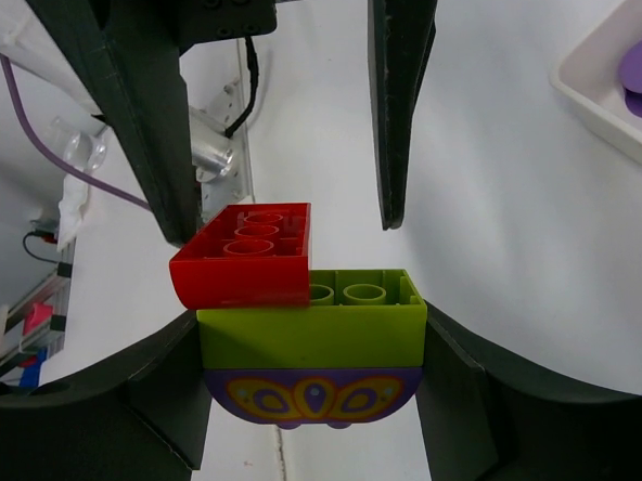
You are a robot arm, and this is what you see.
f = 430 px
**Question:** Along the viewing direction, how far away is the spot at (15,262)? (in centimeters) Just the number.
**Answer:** 131.4

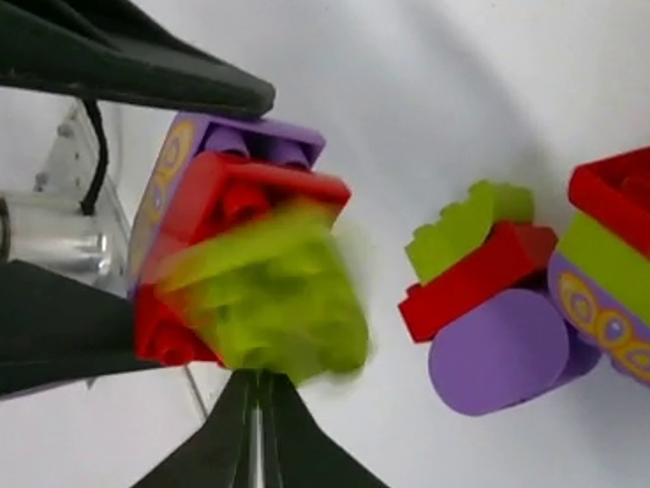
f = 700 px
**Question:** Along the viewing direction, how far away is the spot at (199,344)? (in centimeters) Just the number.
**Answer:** 17.1

